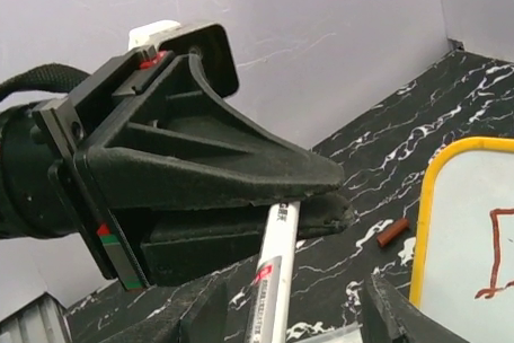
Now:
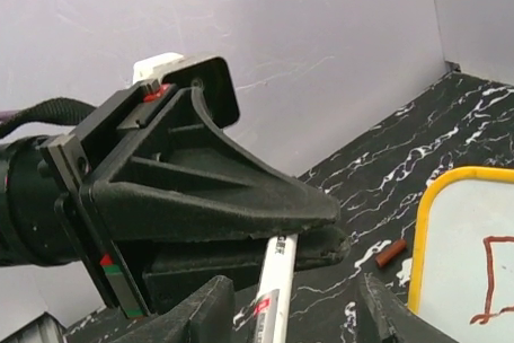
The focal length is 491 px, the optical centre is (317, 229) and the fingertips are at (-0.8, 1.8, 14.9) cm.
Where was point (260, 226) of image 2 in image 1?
[262, 192]
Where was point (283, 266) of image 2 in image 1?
[286, 234]
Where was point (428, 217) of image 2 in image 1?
[433, 189]
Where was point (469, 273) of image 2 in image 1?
[474, 247]
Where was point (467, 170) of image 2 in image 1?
[473, 141]
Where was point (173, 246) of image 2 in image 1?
[172, 215]
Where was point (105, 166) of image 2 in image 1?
[100, 132]
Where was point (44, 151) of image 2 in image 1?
[36, 116]
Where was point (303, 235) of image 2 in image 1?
[306, 202]
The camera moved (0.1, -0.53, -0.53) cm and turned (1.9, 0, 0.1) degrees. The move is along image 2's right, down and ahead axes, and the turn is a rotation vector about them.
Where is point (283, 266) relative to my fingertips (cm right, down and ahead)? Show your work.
Same point in image 1: (286, 234)
Lens distortion: small
With the camera's turn undone = (286, 234) rotated by (-1.9, 0, -0.1) degrees = (286, 250)
Parallax in y = 250 - 266 = -16 px
Pixels from centre = 250 - 229 = 21 px
Depth = (focal length * move down - pixels from centre * move ahead) / parallax = (491 * (-0.53) - 21 * (-0.53)) / (-16) = (-260.23 - (-11.13)) / (-16) = -249.1 / (-16) = 15.6 cm
Right of the camera = (x - centre x) * depth / focal length = (283 - 317) * 15.6 / 491 = -1.1 cm
Down from the camera = (y - centre y) * depth / focal length = (266 - 229) * 15.6 / 491 = 1.2 cm
Offset = (right, down, depth) - fingertips = (-1.1, 1.2, 15.6) - (-0.8, 1.8, 14.9) = (-0.3, -0.6, 0.7) cm
Between the fingers? maybe
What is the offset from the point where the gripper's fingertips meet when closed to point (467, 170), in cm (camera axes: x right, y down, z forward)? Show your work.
Same point in image 1: (473, 141)
Lens distortion: small
With the camera's turn undone = (473, 141) rotated by (-1.9, 0, -0.1) degrees = (472, 157)
Parallax in y = 157 - 170 = -13 px
Pixels from centre = 157 - 229 = -72 px
Depth = (focal length * move down - pixels from centre * move ahead) / parallax = (491 * (-0.53) - (-72) * (-0.53)) / (-13) = (-260.23 - 38.16) / (-13) = -298.39 / (-13) = 23.0 cm
Right of the camera = (x - centre x) * depth / focal length = (467 - 317) * 23.0 / 491 = 7.0 cm
Down from the camera = (y - centre y) * depth / focal length = (170 - 229) * 23.0 / 491 = -2.8 cm
Offset = (right, down, depth) - fingertips = (7.0, -2.8, 23.0) - (-0.8, 1.8, 14.9) = (7.8, -4.6, 8.1) cm
Between the fingers? no
